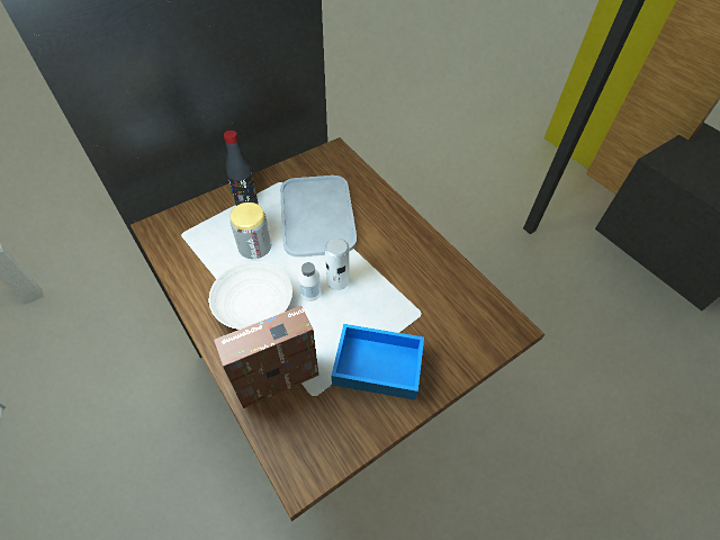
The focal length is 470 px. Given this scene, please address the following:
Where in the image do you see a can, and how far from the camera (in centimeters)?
[336, 263], 104.3 centimeters

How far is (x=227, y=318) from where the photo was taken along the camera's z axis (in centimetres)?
105.6

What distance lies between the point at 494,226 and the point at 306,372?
71.06 inches

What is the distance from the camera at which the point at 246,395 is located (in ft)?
3.00

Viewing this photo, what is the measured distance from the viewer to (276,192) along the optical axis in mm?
1322

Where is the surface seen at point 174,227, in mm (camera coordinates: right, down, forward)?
(-484, -110, 1242)

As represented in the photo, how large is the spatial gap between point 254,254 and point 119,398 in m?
1.17

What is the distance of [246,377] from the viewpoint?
2.829ft

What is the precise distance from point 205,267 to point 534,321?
1563 mm

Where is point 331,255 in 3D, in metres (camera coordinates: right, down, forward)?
(-0.062, -0.030, 1.025)

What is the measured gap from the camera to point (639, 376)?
2012 mm

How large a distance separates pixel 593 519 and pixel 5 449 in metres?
2.17

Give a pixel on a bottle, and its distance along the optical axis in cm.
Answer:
(309, 282), 105.3 cm

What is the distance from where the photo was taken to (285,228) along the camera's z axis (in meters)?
1.23

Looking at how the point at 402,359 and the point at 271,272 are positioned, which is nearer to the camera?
the point at 402,359

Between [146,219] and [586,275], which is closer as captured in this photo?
[146,219]

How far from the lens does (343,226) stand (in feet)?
4.09

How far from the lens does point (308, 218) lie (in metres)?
1.26

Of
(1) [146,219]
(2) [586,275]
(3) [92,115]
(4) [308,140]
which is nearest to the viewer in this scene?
(3) [92,115]

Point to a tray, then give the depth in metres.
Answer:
[315, 214], 1.271 metres

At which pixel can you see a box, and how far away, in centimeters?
(269, 356), 84.2 centimeters
